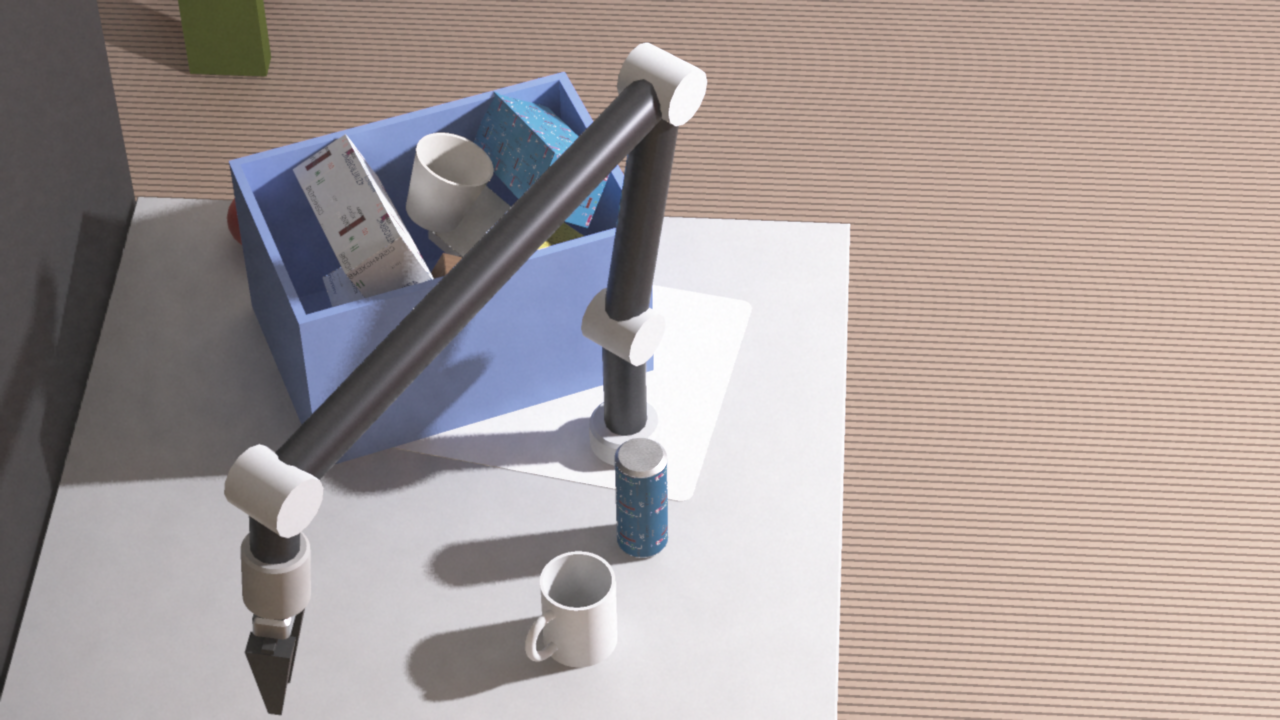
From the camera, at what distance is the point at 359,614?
113.91 inches

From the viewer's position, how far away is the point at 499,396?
3.054 metres

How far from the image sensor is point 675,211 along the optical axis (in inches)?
166.76

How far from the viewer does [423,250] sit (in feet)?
10.563

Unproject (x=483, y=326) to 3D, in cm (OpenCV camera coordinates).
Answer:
(-16.2, -3.5, 296.9)

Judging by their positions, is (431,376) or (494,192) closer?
(431,376)

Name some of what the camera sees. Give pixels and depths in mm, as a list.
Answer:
- cup [446, 181]: 2986 mm
- box [360, 220]: 2941 mm

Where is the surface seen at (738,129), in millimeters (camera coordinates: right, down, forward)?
(150, -351, 4358)

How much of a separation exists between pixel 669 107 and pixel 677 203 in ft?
5.027

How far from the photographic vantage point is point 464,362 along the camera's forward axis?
2996mm

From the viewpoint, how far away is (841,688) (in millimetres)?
3631

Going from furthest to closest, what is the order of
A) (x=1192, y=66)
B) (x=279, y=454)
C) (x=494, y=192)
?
1. (x=1192, y=66)
2. (x=494, y=192)
3. (x=279, y=454)

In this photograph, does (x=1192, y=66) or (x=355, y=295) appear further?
(x=1192, y=66)

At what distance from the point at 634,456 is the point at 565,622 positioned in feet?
0.604

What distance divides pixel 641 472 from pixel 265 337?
53.7 cm

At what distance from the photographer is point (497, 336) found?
2.988 meters

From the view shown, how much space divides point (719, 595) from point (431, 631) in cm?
29.4

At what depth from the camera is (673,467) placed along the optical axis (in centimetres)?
302.2
